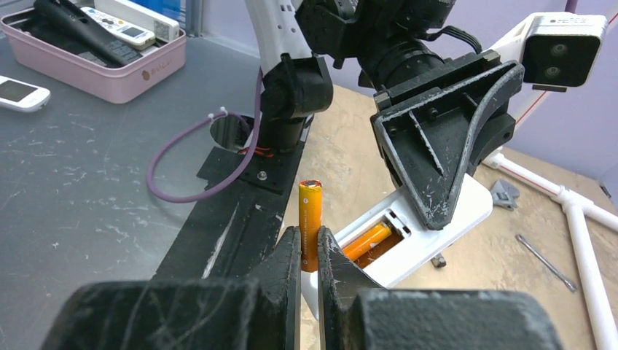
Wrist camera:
**how far away is the spot at (349, 197) from the camera in this shot
Roughly is fine. Don't use digits.**
Four hundred seventy-five millimetres

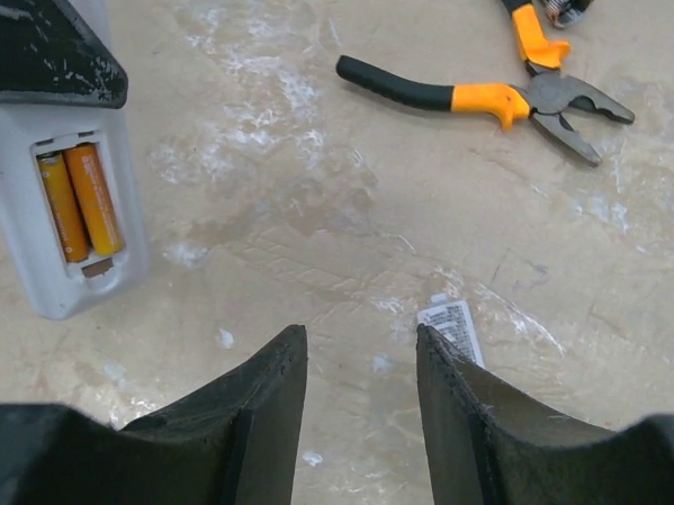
**how far away is the spot at (487, 418) from the camera in this shot
Roughly is fine. Don't use digits.**
Seventy-six millimetres

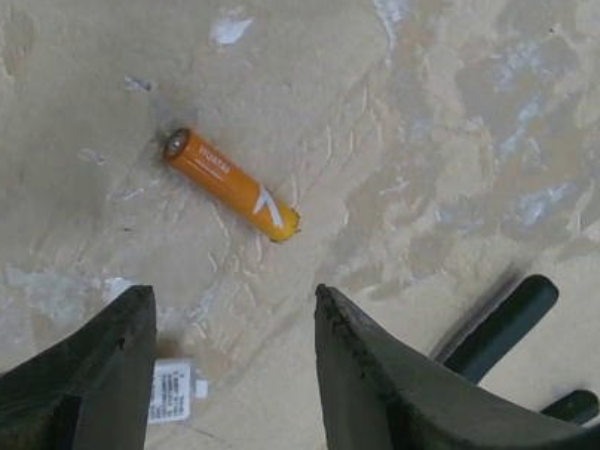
**how far away is the spot at (361, 112) from the camera in this shot
Roughly is fine. Don't use digits.**
One hundred eighty-one millimetres

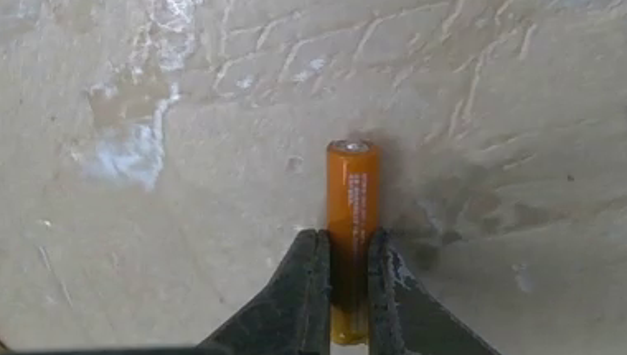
**how far away is the spot at (596, 306) from the camera in this shot
Roughly is fine. Don't use digits.**
One hundred forty-four millimetres

